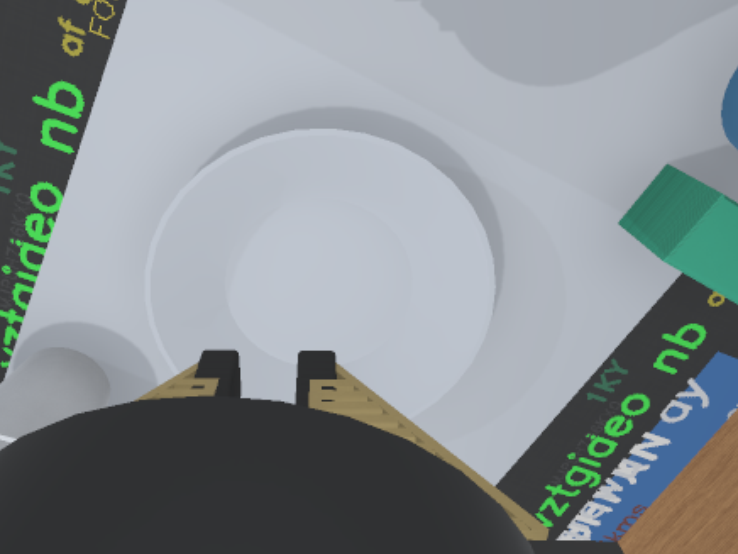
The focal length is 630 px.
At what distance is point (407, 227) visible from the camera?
0.33 metres

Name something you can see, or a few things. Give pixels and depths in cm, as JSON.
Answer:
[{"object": "block", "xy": [720, 243], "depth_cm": 30.1}, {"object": "plate", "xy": [324, 266], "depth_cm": 34.2}, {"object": "cup", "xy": [11, 415], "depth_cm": 28.1}]

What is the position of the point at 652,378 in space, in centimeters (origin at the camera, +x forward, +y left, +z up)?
(39.5, -16.9, -6.2)

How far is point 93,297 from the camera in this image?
34.2 centimetres

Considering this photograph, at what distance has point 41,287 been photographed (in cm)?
33.7

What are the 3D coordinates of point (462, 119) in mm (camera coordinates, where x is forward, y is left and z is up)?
(319, -45, 76)

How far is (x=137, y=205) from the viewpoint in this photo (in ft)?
1.06

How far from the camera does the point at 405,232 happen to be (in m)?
0.34

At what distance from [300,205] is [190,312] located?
0.275 feet

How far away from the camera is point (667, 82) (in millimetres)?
321

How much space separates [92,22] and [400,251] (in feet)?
0.61

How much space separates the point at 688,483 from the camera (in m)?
1.26

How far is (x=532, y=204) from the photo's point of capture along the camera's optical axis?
34.1 cm

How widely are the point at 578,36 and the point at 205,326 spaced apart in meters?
0.23
